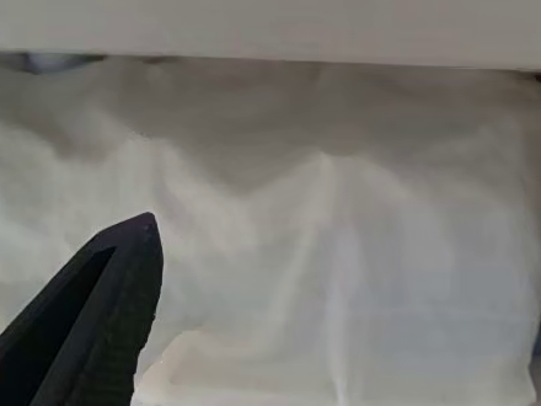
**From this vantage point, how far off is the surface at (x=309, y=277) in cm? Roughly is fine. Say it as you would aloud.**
seventy-eight centimetres

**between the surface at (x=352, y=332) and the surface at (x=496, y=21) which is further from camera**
the surface at (x=352, y=332)

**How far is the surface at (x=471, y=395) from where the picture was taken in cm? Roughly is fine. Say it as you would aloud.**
seventy-seven centimetres

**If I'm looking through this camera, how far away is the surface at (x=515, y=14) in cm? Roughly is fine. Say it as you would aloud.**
fifty centimetres

